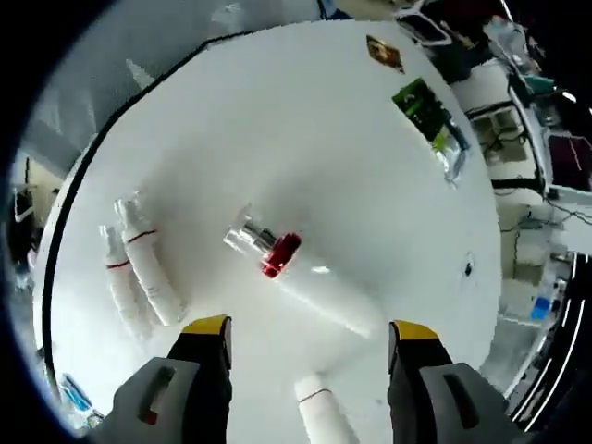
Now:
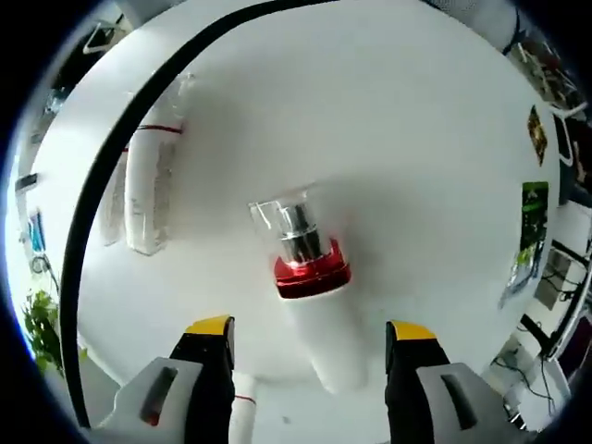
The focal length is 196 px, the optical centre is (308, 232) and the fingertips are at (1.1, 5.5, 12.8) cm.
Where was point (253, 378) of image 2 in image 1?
[317, 374]
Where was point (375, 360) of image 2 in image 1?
[381, 288]
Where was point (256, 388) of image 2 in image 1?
[325, 381]
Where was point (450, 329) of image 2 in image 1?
[426, 230]
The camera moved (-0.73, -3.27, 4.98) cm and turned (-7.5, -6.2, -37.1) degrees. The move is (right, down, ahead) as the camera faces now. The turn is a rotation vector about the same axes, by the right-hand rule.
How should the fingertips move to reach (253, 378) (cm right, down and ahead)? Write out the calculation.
Same point in image 1: (317, 374)
Lens distortion: too large to triangulate
Estimated depth ~ 16.7 cm
Right of the camera ~ -6.0 cm
Down from the camera ~ 16.3 cm
From the fingertips = (right, down, depth) - fingertips = (-6.0, 16.3, 16.7) - (1.1, 5.5, 12.8) = (-7.1, 10.8, 3.9) cm
Would the fingertips close on that exact spot? no
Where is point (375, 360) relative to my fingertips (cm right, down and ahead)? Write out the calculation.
Same point in image 1: (381, 288)
Lens distortion: too large to triangulate
Estimated depth ~ 15.5 cm
Right of the camera ~ 6.6 cm
Down from the camera ~ 12.6 cm
From the fingertips = (right, down, depth) - fingertips = (6.6, 12.6, 15.5) - (1.1, 5.5, 12.8) = (5.5, 7.1, 2.7) cm
Would the fingertips close on that exact spot? no
